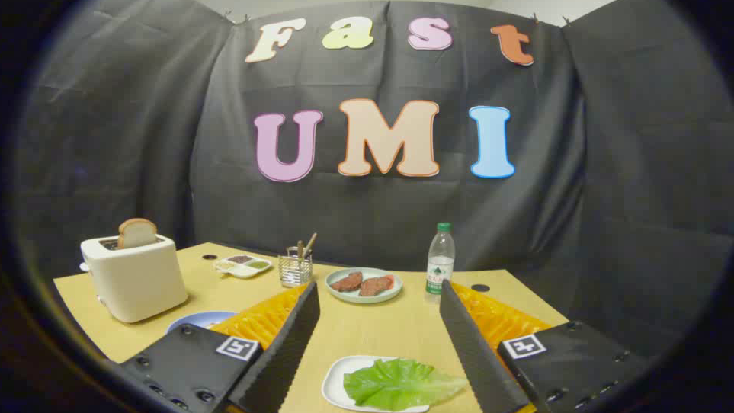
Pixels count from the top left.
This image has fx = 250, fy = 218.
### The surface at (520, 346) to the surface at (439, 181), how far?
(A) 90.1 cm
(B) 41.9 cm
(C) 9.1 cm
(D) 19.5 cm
A

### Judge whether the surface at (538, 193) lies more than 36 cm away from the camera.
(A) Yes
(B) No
A

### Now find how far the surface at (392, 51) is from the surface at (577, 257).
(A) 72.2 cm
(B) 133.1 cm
B

